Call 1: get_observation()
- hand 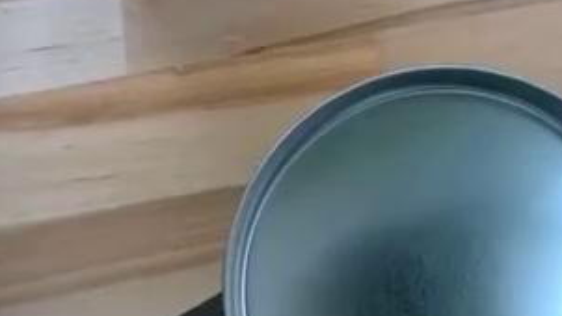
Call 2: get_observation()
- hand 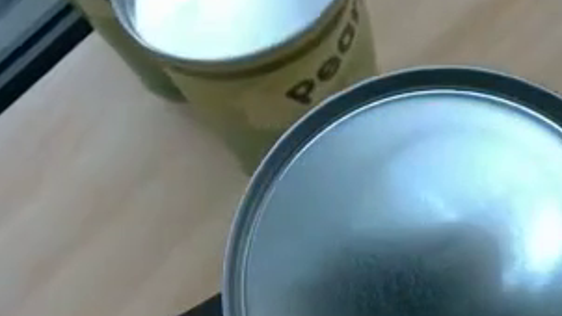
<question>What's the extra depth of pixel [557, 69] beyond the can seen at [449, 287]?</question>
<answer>6 in</answer>
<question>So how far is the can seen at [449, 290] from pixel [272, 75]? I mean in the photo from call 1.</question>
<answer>5 in</answer>
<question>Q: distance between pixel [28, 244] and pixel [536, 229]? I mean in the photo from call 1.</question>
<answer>7 in</answer>
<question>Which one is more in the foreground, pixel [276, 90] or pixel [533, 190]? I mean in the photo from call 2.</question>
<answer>pixel [533, 190]</answer>
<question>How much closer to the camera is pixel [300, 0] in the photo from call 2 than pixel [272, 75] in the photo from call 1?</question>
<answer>2 in</answer>
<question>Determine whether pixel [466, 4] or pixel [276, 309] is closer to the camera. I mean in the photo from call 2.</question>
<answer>pixel [276, 309]</answer>
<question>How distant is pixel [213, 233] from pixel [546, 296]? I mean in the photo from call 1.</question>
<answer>5 in</answer>
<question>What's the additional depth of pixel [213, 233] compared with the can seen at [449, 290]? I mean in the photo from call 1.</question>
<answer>4 in</answer>
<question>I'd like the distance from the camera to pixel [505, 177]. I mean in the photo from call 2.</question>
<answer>3 in</answer>
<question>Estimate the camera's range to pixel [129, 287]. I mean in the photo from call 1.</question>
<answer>8 in</answer>
